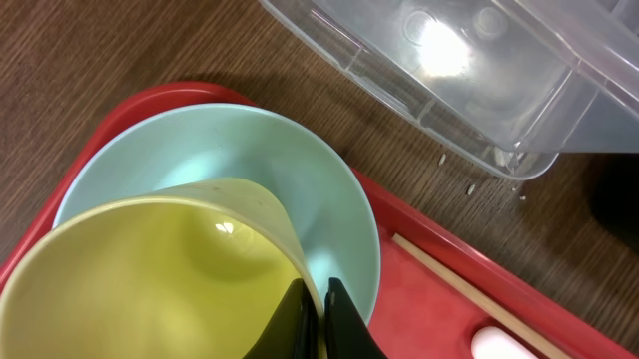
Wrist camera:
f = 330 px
Give me the range from the camera to the yellow cup seen at <150, 269>.
Answer:
11.1 cm
Find a small dish. Give the pixel, then the depth in centimetres.
Answer:
<300, 170>, 13.1 cm
